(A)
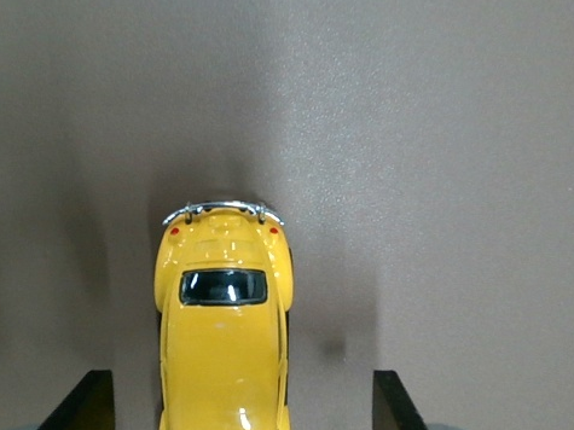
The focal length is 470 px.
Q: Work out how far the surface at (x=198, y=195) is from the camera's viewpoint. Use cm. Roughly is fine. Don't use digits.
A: sixteen centimetres
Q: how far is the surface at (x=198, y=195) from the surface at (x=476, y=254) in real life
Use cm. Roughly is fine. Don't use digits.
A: eleven centimetres
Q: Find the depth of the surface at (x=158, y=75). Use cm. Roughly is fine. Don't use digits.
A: sixteen centimetres
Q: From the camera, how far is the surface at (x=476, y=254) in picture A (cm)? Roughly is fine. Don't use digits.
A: eighteen centimetres
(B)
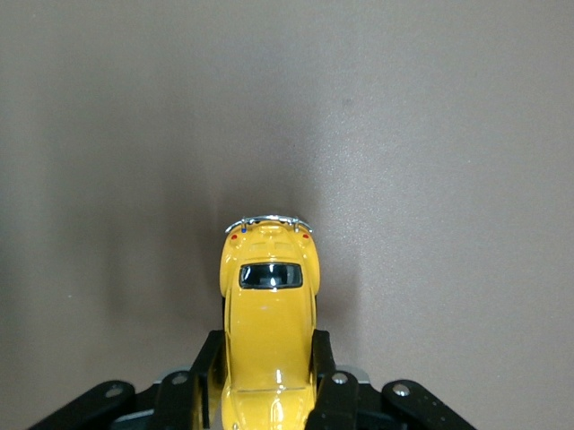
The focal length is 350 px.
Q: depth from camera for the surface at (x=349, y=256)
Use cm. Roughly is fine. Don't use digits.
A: seventeen centimetres
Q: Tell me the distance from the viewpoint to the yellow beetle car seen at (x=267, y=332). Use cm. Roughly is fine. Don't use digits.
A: fourteen centimetres
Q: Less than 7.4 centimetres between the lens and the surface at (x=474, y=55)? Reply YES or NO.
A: NO
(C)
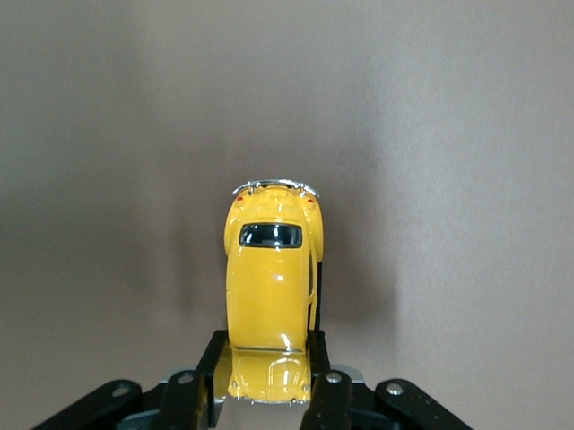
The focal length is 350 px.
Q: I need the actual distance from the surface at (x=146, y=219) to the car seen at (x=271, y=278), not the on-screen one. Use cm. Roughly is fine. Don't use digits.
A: nine centimetres
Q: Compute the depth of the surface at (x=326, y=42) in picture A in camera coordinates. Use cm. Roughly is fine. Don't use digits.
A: sixteen centimetres
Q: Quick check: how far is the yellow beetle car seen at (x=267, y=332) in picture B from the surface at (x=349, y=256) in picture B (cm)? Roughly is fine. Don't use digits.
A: six centimetres
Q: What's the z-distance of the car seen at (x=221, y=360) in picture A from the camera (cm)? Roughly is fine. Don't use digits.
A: fourteen centimetres
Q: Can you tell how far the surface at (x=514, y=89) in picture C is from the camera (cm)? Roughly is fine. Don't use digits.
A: fifteen centimetres
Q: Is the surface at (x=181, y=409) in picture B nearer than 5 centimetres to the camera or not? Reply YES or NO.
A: NO
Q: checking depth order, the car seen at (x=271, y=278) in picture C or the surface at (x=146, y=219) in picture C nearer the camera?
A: the car seen at (x=271, y=278) in picture C
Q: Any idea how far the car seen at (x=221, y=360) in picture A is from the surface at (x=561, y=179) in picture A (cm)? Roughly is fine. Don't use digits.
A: fourteen centimetres
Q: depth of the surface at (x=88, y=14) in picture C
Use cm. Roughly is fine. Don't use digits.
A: seventeen centimetres
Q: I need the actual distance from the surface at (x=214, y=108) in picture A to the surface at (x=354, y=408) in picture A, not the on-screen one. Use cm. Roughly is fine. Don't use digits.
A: thirteen centimetres
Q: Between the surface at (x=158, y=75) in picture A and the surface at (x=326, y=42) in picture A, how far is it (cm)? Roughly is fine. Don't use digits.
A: six centimetres
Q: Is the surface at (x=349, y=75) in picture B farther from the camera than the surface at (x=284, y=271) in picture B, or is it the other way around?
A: the surface at (x=349, y=75) in picture B
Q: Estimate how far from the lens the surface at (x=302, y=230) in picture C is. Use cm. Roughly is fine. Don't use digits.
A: fourteen centimetres
